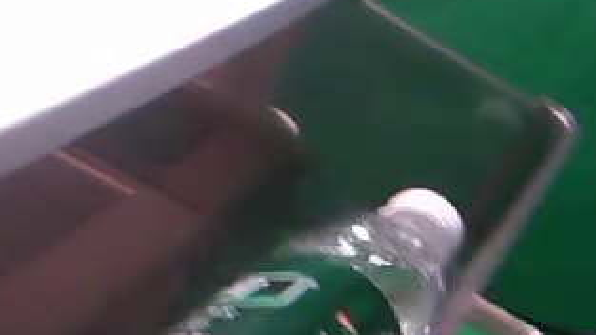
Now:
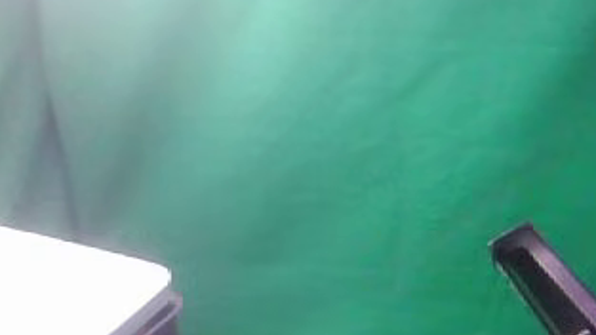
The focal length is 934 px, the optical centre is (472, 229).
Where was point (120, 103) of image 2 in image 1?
out of view
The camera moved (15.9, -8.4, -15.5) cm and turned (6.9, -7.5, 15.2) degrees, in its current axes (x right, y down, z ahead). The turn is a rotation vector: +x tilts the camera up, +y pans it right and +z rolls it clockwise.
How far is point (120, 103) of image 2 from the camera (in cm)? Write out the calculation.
Match in image 1: out of view, so can't triangulate
Depth by eye ≈ 75.4 cm
